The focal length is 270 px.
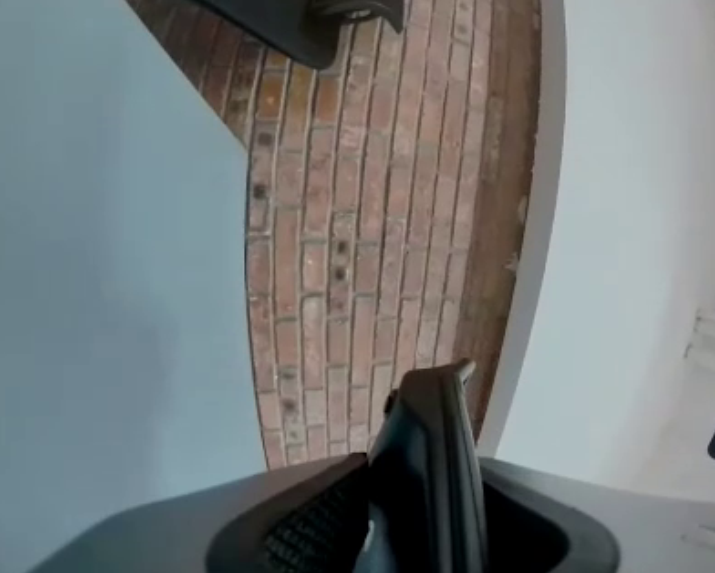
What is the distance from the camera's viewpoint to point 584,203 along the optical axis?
54.5 cm

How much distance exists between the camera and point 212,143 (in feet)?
1.188

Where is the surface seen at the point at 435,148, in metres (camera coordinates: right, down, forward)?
(0.171, -0.330, 0.609)

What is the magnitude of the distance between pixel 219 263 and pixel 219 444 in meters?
0.291

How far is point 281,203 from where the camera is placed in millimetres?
584

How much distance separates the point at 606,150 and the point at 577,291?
401mm

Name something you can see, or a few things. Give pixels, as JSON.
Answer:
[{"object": "calculator", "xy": [427, 499]}]

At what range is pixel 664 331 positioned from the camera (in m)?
0.694

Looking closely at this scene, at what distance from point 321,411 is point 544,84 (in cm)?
106.3

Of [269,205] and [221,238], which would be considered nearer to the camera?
[221,238]

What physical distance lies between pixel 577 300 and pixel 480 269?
28.3 cm

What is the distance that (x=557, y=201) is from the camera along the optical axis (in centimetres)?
53.6

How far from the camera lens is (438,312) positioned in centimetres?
68.7

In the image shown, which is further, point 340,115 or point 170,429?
point 340,115

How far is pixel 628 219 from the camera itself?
0.572 m

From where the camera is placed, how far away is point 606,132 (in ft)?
1.698

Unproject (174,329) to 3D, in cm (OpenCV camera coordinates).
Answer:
(-20.9, 4.3, 29.3)
